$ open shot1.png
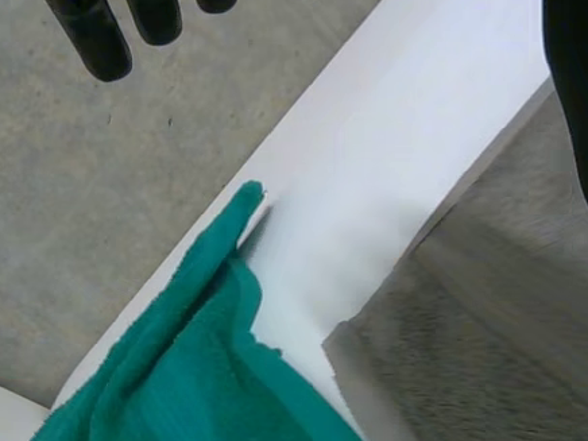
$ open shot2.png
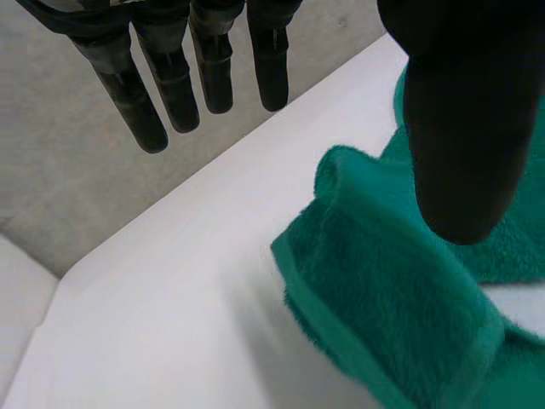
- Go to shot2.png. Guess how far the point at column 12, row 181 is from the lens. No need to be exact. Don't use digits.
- Fifty-eight centimetres.
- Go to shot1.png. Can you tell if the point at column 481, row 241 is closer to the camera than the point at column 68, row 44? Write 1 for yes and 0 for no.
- 1
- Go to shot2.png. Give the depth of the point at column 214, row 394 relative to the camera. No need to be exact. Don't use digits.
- Twenty-four centimetres.
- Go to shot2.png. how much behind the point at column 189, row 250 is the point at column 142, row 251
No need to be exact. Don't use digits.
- Eight centimetres.
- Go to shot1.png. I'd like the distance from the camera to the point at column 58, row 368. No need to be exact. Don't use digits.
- Sixty-five centimetres.
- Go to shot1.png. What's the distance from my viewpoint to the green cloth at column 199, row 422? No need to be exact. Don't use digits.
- Twenty-nine centimetres.
